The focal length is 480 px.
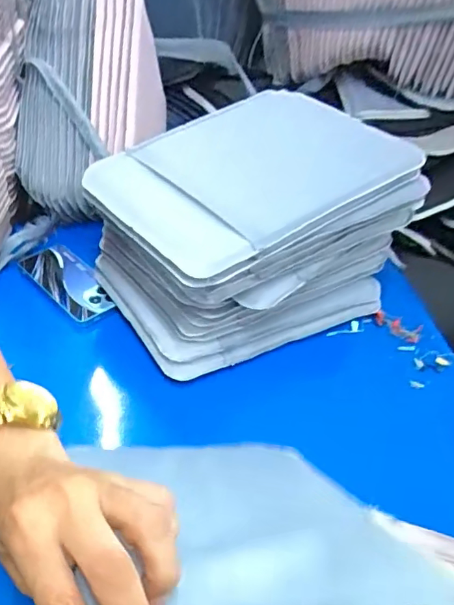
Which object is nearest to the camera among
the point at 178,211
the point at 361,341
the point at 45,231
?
the point at 178,211

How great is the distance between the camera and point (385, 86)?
41.79 inches

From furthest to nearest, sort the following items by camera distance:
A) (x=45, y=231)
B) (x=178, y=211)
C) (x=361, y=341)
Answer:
(x=45, y=231)
(x=361, y=341)
(x=178, y=211)

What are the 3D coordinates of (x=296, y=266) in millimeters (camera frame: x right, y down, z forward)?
(63, -26, 571)

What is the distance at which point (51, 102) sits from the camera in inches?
29.91

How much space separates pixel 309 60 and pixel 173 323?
0.69 metres

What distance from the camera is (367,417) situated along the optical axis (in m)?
0.63

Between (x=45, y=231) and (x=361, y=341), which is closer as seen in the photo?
(x=361, y=341)

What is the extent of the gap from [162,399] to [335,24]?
0.71 m

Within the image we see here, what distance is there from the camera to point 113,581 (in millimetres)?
165

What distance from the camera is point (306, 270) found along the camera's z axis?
590mm

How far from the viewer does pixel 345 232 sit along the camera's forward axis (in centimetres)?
58.5

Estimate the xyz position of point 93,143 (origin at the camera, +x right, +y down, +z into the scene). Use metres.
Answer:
(-0.201, -0.213, 0.742)

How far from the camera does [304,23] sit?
3.321 ft

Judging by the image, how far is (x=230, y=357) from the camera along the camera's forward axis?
0.58 m

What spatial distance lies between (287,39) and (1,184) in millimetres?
610

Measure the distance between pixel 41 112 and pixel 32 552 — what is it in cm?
72.9

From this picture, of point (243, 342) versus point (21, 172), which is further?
point (21, 172)

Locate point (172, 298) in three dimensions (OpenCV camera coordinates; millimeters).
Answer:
(-67, 3, 565)

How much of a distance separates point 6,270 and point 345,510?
551mm

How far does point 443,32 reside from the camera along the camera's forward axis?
959 mm

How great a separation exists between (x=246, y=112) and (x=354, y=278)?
24.8cm
